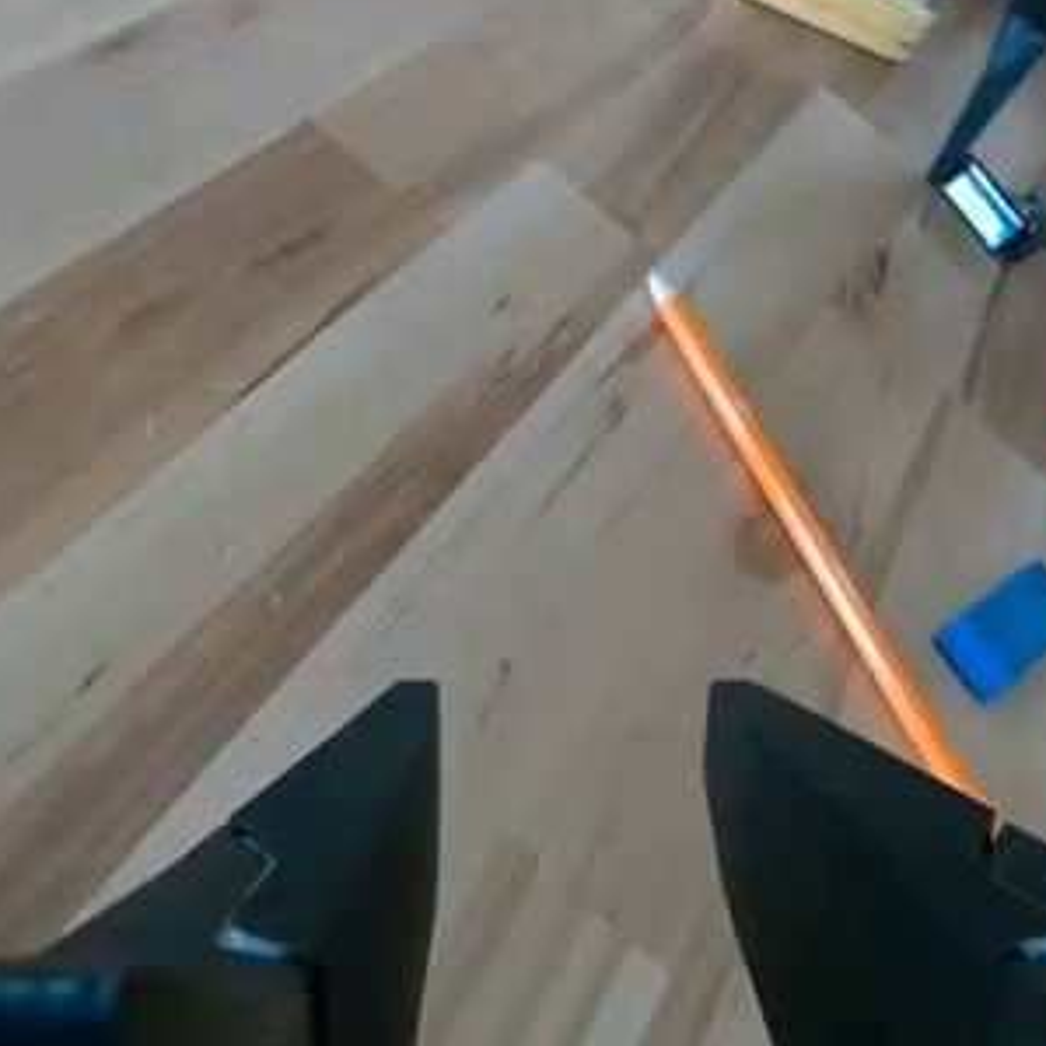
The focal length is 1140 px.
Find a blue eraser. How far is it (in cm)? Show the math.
Position in the image: (1009, 627)
Edge pixels: (980, 596), (1037, 663)
Apparent span = sqrt((1037 - 980)**2 + (663 - 596)**2) = 88 px
Physical span ~ 2.1 cm
Distance = focal length * physical span / apparent span = 1140 * 2.1 / 88 = 27.2 cm
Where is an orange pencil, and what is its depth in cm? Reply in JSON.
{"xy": [781, 533], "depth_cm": 28.1}
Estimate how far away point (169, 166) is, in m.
0.255
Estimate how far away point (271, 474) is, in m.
0.227
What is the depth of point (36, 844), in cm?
17.4
